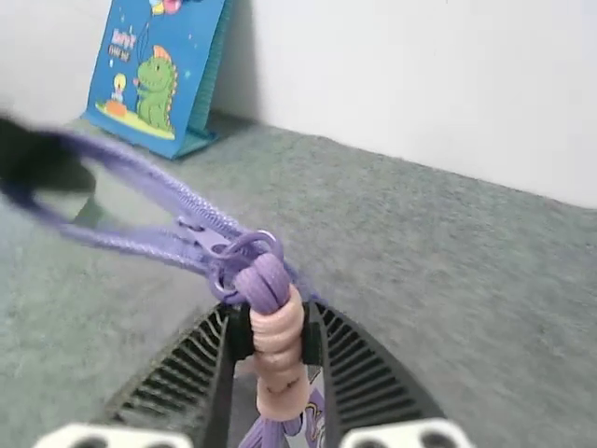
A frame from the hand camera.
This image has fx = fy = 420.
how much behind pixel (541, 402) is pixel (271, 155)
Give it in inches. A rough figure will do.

around 11 inches

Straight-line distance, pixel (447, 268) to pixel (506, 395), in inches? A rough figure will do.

around 5 inches

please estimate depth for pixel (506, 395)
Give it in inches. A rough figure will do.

around 11 inches

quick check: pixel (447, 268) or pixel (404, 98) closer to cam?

pixel (447, 268)

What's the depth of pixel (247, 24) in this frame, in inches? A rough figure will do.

around 21 inches

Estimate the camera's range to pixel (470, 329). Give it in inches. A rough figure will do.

around 13 inches

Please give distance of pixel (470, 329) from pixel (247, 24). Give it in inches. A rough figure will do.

around 18 inches

